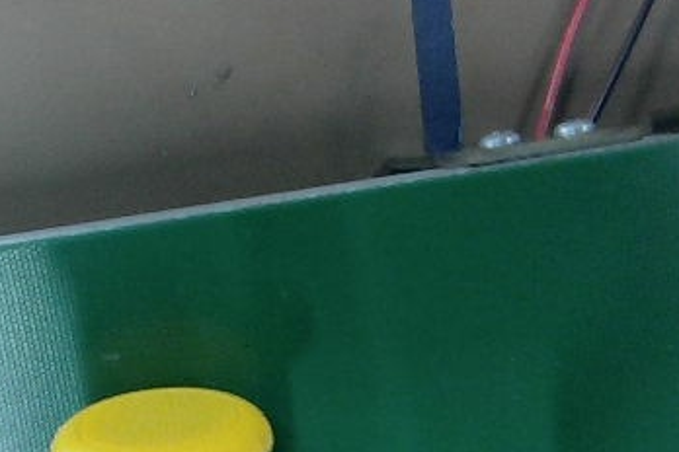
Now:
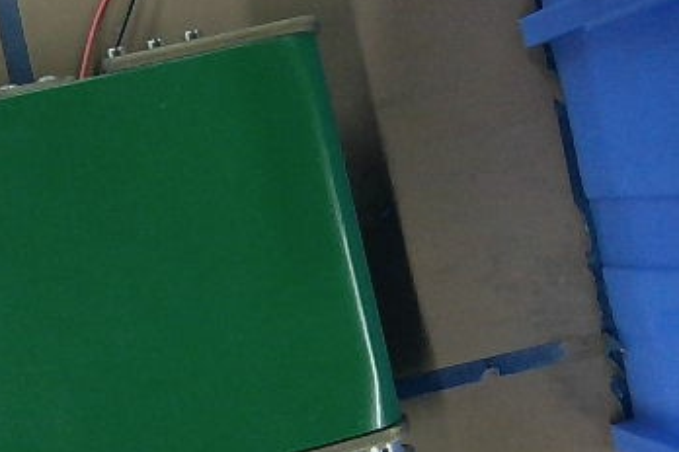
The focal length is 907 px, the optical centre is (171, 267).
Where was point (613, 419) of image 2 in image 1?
out of view
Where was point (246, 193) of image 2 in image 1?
out of view
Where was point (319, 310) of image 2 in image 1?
out of view
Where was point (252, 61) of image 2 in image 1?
out of view
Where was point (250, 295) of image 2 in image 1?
out of view
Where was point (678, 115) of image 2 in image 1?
out of view
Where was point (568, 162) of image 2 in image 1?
out of view
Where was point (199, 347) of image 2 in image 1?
out of view
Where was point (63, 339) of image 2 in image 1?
out of view
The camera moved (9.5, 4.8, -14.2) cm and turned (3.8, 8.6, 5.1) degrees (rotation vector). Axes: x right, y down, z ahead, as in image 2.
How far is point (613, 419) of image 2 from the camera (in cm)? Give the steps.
Same point in image 1: out of view, so can't triangulate
Depth by eye ≈ 42.4 cm
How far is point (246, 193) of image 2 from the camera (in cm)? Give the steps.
Same point in image 1: out of view, so can't triangulate
Depth by eye ≈ 33.2 cm
